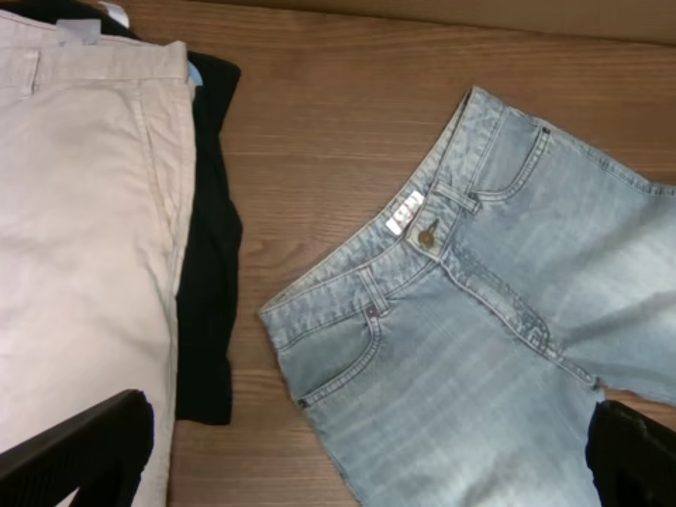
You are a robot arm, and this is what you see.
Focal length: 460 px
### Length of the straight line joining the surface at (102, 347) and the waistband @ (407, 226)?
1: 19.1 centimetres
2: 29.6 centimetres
2

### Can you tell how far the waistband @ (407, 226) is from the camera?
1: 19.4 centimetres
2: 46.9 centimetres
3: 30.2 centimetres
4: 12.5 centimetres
2

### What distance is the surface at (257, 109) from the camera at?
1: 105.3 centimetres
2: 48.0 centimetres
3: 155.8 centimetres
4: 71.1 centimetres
2

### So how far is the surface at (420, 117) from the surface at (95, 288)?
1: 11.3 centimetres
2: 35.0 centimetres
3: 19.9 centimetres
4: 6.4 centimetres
2

